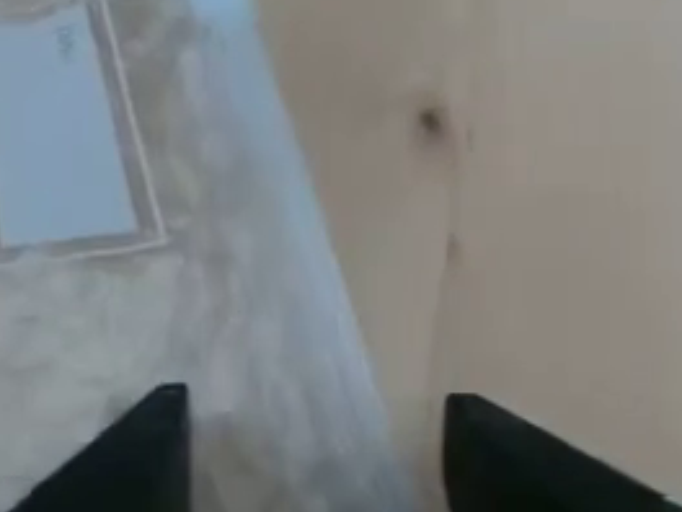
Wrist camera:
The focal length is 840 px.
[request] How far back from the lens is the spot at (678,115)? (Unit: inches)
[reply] 6.0 in
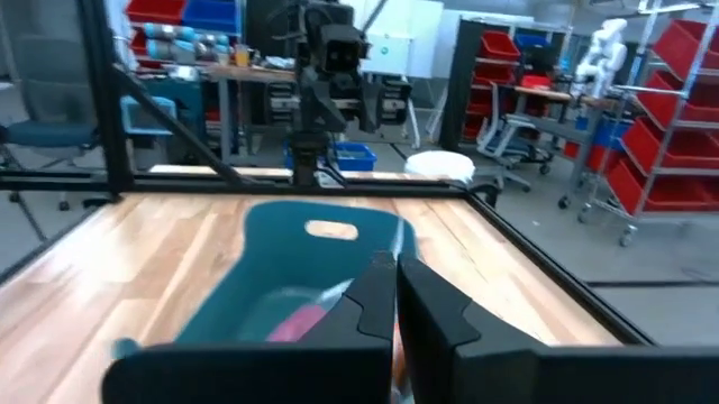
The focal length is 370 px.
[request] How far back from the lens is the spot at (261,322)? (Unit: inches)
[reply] 15.9 in
